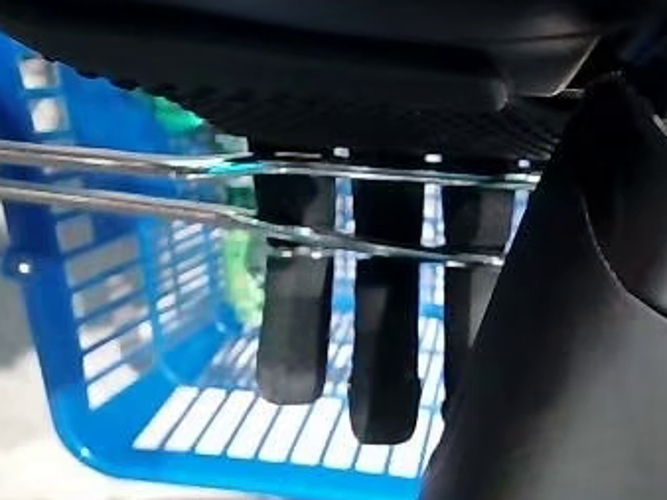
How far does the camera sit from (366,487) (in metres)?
0.354

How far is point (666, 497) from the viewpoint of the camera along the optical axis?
0.195ft

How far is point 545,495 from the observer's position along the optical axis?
0.063m

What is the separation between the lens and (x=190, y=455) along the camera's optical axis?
1.249 feet

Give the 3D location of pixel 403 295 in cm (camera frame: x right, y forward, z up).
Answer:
(1.8, 16.9, -1.2)

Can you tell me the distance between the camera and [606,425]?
59mm

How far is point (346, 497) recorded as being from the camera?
354mm

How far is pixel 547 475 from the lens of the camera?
6.2 centimetres

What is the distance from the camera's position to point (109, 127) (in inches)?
14.04

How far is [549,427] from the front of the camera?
6.2 cm
